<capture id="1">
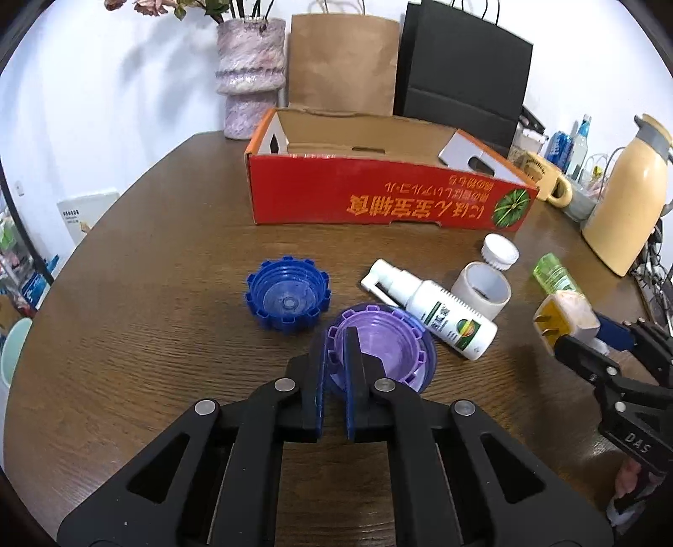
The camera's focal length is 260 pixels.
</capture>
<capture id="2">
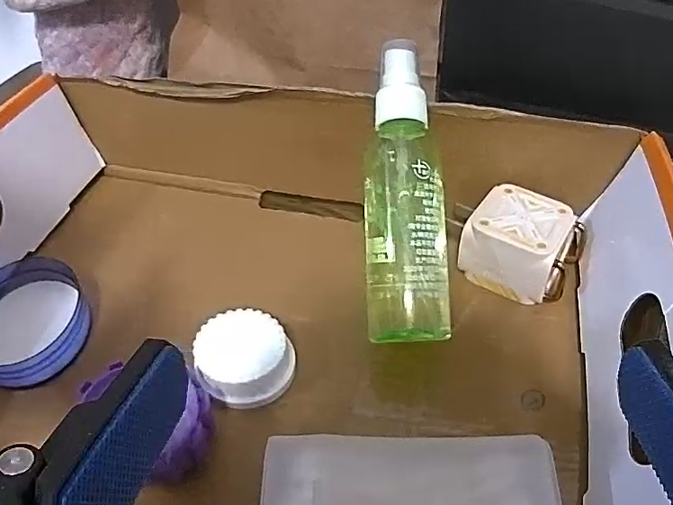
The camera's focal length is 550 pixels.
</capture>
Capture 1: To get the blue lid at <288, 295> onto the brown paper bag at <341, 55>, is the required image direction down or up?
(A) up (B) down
(A) up
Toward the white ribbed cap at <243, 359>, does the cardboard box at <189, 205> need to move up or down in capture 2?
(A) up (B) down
(B) down
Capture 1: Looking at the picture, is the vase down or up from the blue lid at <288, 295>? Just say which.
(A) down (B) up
(B) up
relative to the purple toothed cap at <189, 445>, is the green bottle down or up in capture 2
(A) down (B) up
(B) up
